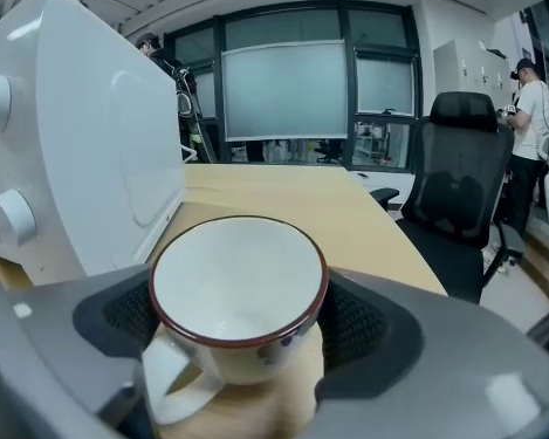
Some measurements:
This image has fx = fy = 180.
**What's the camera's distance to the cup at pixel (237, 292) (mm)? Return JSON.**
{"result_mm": 74}

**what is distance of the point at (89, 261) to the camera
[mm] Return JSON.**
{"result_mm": 83}

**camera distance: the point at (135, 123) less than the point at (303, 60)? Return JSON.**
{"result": true}

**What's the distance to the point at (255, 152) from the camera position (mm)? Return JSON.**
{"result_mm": 2288}

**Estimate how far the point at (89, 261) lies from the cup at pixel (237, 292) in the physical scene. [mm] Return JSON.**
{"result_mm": 109}

